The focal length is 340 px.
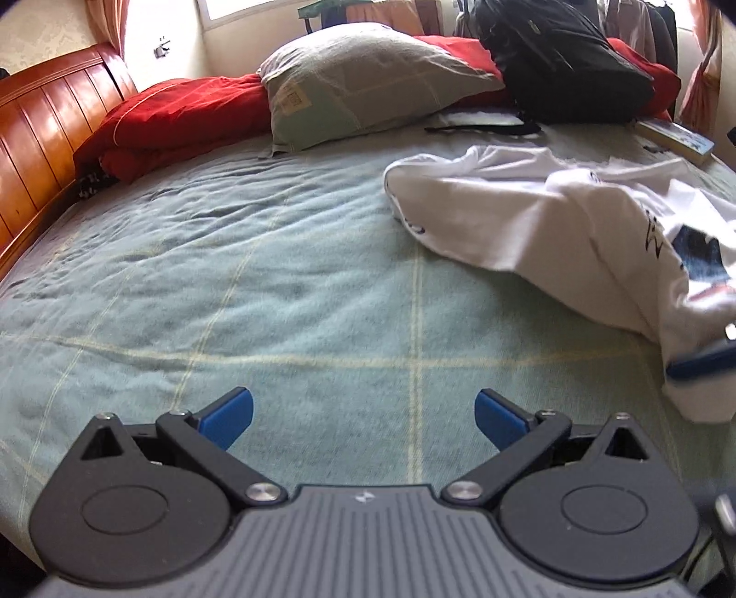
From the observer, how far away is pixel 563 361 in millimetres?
186

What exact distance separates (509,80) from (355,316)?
602mm

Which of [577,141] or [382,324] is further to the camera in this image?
[577,141]

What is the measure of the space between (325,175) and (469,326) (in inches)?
12.18

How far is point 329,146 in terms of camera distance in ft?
1.746

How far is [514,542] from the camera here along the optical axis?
4.1 cm

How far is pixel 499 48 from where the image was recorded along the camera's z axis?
0.500 meters

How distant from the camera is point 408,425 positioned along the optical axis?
176 mm

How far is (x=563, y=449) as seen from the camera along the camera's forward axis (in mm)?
80

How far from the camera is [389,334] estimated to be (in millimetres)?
223

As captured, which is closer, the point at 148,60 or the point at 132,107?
the point at 132,107

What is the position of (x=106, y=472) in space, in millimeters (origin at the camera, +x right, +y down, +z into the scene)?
(-55, 34, 52)

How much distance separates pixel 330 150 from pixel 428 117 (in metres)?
0.207

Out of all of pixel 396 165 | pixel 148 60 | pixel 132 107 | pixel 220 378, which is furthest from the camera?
pixel 148 60

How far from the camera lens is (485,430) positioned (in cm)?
12.6

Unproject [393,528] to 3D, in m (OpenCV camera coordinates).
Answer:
(0.005, 0.036, 0.048)

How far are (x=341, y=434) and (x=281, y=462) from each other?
0.120 ft
